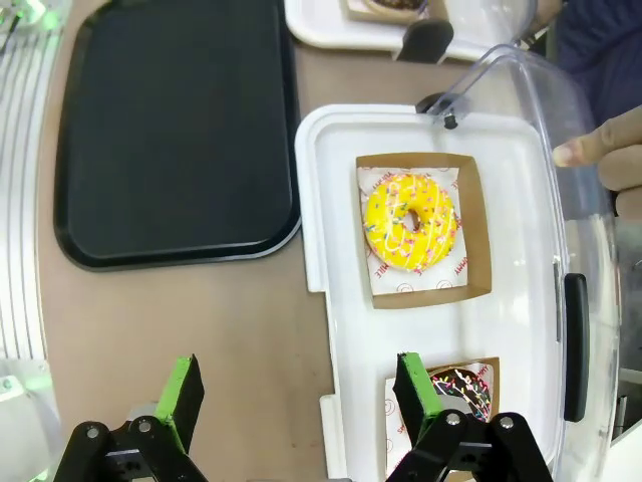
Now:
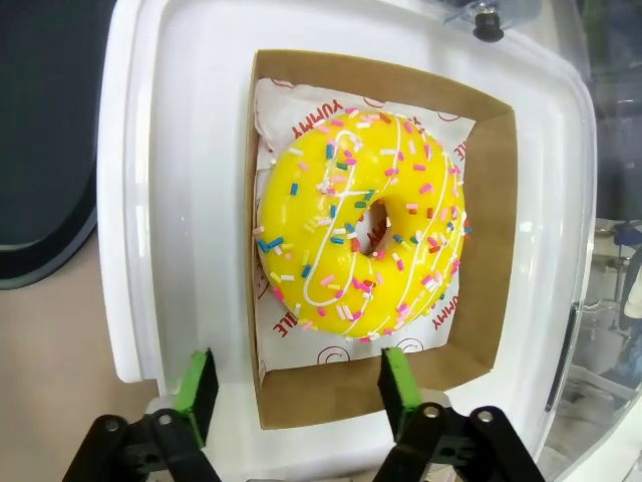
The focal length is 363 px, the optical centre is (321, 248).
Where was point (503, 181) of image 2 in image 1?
[475, 194]
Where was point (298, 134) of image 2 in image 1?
[375, 187]
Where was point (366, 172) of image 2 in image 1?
[402, 196]
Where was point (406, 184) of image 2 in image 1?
[420, 199]
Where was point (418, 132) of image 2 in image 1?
[422, 178]
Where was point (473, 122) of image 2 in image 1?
[458, 168]
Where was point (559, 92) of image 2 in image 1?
[519, 137]
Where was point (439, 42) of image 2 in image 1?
[437, 133]
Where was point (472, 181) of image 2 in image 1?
[463, 198]
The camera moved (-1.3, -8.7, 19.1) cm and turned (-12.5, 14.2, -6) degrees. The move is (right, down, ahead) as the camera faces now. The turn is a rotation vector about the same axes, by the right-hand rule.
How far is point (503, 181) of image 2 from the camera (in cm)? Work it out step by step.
Match in image 1: (475, 194)
Lens distortion: too large to triangulate
Depth by eye ≈ 16.6 cm
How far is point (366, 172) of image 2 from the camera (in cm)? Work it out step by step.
Match in image 1: (402, 196)
Lens distortion: small
With the camera's turn undone = (402, 196) rotated by (12.5, -14.2, 6) degrees = (322, 118)
Shift in y = 118 - 172 = -54 px
Pixels from centre = 118 - 248 = -130 px
Depth = (focal length × move down - pixels from centre × move ahead) / shift = (363 × (-8.7) - (-130) × 19.1) / (-54) = (-3158.1 - (-2483)) / (-54) = -675.1 / (-54) = 12.5 cm
